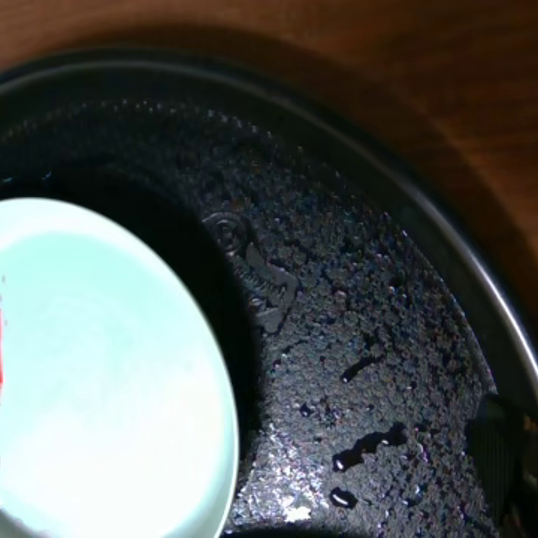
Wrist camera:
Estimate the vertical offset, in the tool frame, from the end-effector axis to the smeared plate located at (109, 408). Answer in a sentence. Move 3.1 in down.
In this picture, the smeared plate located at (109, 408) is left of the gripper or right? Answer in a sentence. I'm going with left.
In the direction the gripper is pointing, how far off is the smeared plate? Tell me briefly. The smeared plate: 3.9 in.
